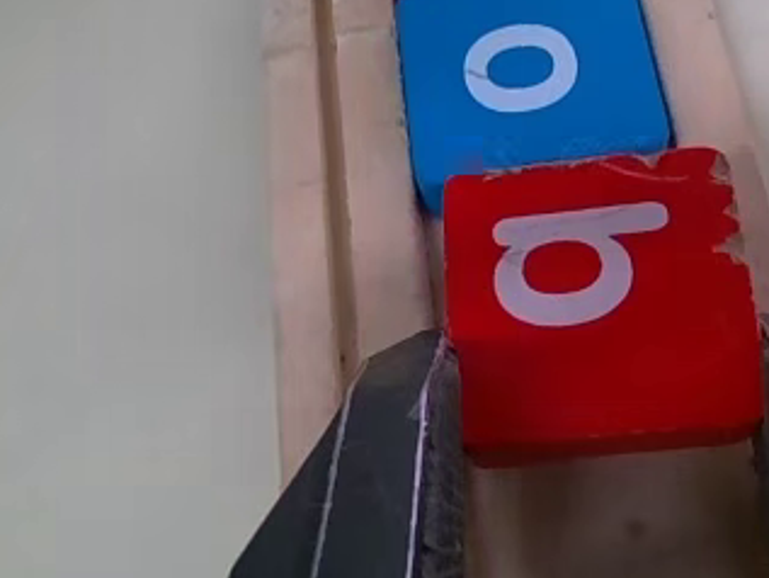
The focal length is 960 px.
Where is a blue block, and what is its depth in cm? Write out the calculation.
Location: (530, 66)
Edge pixels: (407, 105), (649, 44)
Span in the image = sqrt((649 - 407)^2 + (105 - 44)^2) = 250 px
Real span ≈ 3.1 cm
Distance = focal length * real span / span in the image = 960 * 3.1 / 250 = 11.9 cm
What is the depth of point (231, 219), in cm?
12.1
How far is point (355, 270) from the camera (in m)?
0.113
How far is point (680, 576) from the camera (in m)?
0.096
